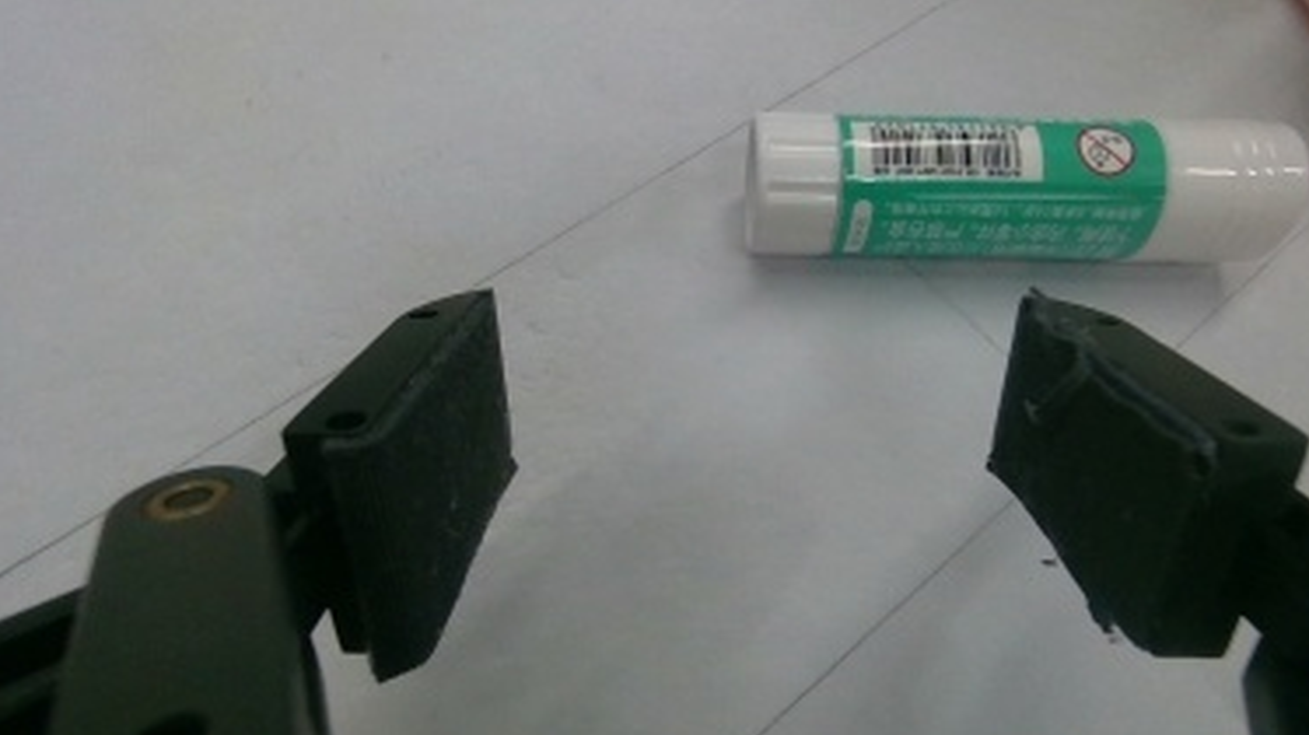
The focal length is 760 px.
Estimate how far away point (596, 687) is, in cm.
11.6
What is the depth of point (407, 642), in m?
0.081
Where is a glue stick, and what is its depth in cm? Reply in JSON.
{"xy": [967, 187], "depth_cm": 12.9}
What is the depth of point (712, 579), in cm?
12.3
